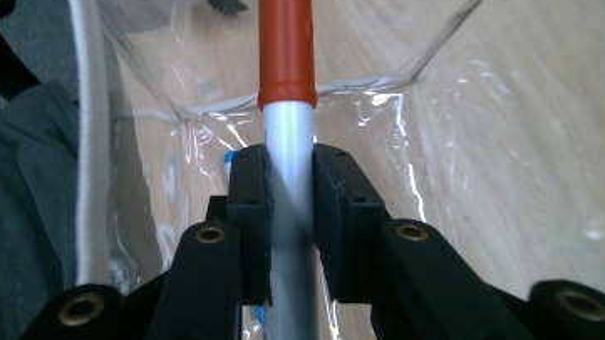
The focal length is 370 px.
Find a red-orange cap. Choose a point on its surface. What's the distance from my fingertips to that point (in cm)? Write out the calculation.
Where the fingertips would meet: at (286, 170), depth ≈ 11.2 cm
Red-orange cap: at (284, 0), depth ≈ 11.8 cm
Forward = object depth - fingertip depth = 11.8 - 11.2 = 0.6 cm
Right of the fingertips ≈ 0.0 cm
Down from the fingertips ≈ -5.4 cm
Distance = √(forward² + right² + down²) = √(0.6² + 0.0² + (-5.4)²) = 5.4 cm
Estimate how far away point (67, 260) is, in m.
0.296
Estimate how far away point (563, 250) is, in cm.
26.9
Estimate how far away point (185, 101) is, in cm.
31.1
